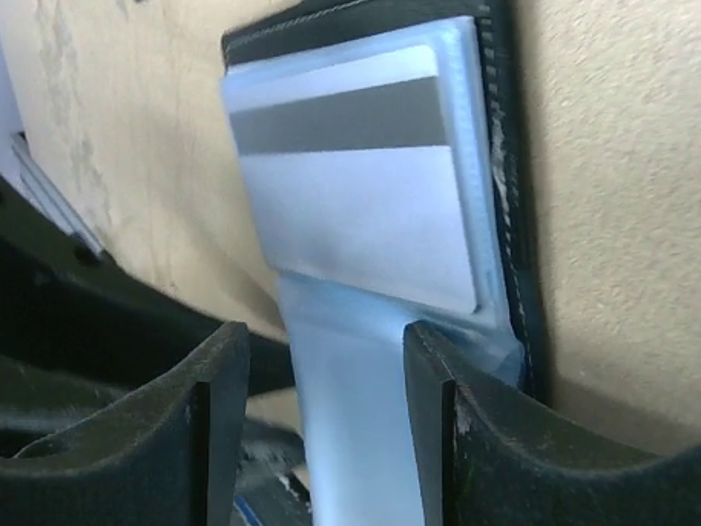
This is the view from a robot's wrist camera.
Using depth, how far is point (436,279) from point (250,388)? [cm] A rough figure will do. 9 cm.
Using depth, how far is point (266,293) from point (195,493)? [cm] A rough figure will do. 14 cm.
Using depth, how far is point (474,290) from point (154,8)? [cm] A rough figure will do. 18 cm.
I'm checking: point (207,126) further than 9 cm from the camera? Yes.
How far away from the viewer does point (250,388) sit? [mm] 198 mm.
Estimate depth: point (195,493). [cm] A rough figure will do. 9 cm.
